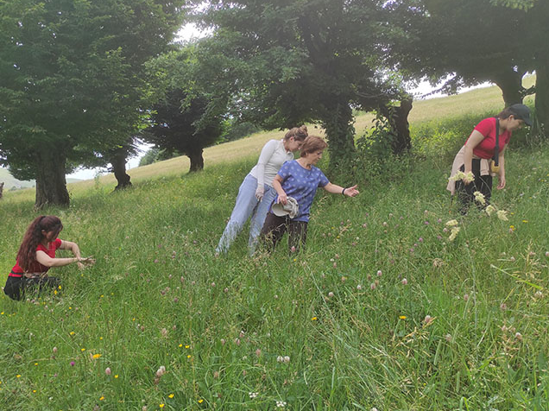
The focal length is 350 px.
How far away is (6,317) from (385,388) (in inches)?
165

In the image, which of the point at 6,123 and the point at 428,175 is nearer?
the point at 428,175

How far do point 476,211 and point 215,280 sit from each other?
3034 mm

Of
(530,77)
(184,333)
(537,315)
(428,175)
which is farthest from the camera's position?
(530,77)

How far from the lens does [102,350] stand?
2.69 metres

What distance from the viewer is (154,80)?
13871 mm

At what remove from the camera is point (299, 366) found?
89.1 inches

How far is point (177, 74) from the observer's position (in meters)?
7.94

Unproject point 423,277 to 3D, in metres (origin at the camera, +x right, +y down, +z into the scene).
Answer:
(1.37, 0.67, 3.24)

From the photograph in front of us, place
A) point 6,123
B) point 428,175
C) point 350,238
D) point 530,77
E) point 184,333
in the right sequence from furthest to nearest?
1. point 530,77
2. point 6,123
3. point 428,175
4. point 350,238
5. point 184,333

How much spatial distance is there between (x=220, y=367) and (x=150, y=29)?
15008 mm

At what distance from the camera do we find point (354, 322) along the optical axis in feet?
8.16

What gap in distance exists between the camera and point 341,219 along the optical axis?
5.22 m

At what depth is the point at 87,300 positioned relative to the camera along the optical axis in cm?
380

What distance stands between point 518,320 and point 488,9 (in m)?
9.44

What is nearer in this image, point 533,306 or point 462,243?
point 533,306

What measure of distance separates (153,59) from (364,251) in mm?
7219

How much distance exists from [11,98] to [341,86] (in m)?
9.22

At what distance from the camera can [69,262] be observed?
431 cm

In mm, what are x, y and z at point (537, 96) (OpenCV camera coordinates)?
(7392, -3060, 10207)

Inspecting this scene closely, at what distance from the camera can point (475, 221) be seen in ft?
12.7

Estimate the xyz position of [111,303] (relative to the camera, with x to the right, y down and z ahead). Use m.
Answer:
(-1.75, 1.05, 3.62)
